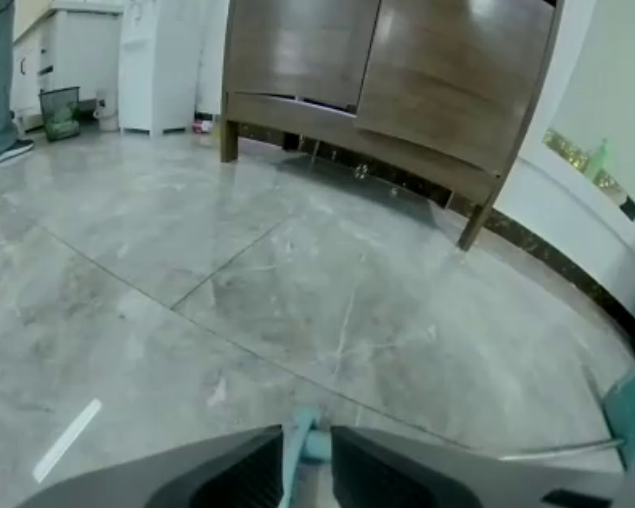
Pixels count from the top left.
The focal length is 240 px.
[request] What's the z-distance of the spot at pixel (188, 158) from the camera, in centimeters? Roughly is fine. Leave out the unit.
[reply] 74
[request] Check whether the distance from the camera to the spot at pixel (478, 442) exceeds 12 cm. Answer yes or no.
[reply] yes
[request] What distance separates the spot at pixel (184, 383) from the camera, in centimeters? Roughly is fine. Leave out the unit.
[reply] 17
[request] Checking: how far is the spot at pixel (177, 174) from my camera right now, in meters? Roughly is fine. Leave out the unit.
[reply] 0.60
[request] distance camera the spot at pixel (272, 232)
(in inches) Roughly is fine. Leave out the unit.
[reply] 17
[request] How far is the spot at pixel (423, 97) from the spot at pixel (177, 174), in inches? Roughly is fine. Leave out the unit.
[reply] 25
